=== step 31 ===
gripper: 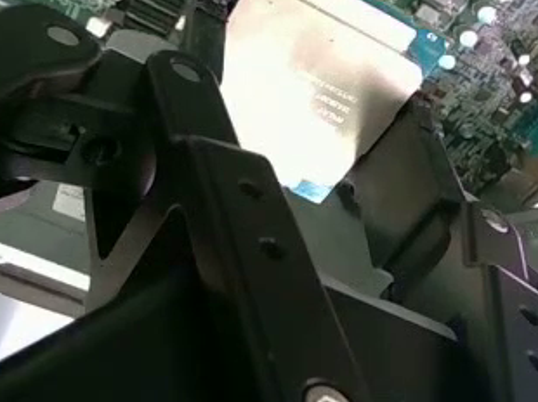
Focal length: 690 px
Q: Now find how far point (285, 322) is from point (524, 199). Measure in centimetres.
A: 30.0
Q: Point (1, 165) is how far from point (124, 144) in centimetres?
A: 1.9
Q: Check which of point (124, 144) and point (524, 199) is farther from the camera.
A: point (524, 199)
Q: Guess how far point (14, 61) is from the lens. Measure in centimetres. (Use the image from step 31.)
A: 9.2
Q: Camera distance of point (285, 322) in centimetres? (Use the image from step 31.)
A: 7.1
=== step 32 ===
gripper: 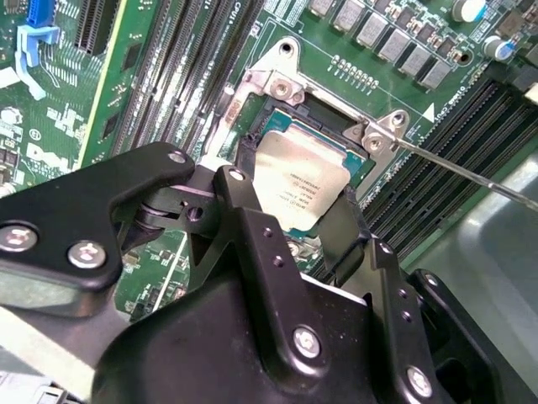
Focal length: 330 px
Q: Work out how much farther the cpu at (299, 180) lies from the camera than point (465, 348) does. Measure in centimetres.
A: 5.1
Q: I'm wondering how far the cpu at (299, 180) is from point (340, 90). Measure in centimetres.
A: 4.1
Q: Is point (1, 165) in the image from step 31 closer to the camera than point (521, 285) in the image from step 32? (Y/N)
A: Y
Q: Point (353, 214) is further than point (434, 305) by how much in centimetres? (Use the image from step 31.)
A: 22.3
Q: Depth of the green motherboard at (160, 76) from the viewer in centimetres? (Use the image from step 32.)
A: 13.3
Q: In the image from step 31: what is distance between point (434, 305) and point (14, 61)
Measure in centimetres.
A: 7.3
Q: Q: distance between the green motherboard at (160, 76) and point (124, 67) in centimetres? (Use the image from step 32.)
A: 1.9
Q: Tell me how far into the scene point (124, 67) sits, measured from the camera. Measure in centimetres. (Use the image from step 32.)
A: 11.6
